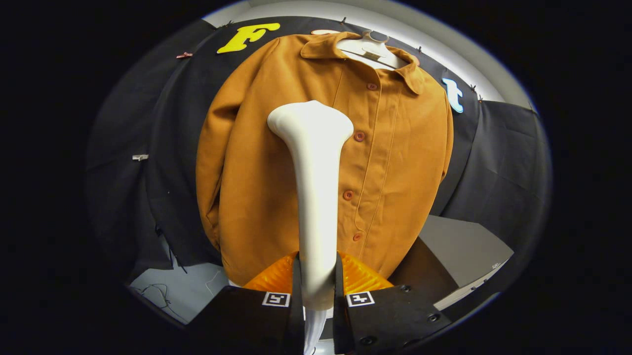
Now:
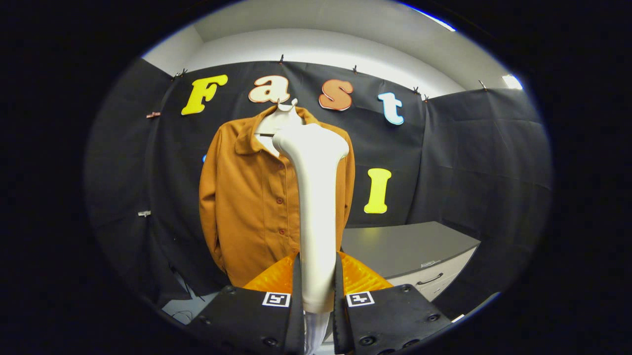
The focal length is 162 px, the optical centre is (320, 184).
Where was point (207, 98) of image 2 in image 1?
[252, 39]
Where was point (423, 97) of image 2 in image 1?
[479, 97]
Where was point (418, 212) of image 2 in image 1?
[457, 209]
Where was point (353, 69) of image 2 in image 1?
[418, 49]
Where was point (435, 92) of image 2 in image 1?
[488, 96]
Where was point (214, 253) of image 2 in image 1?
[206, 218]
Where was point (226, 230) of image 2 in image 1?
[238, 180]
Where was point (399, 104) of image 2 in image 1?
[460, 94]
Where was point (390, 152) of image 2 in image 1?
hidden
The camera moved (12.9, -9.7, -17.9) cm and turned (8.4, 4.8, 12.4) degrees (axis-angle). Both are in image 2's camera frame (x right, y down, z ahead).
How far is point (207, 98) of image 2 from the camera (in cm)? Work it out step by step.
In image 1: (252, 39)
Lens distortion: too large to triangulate
Depth ≈ 64.3 cm
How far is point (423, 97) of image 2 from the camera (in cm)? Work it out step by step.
In image 1: (479, 97)
Lens distortion: too large to triangulate
Depth ≈ 94.2 cm
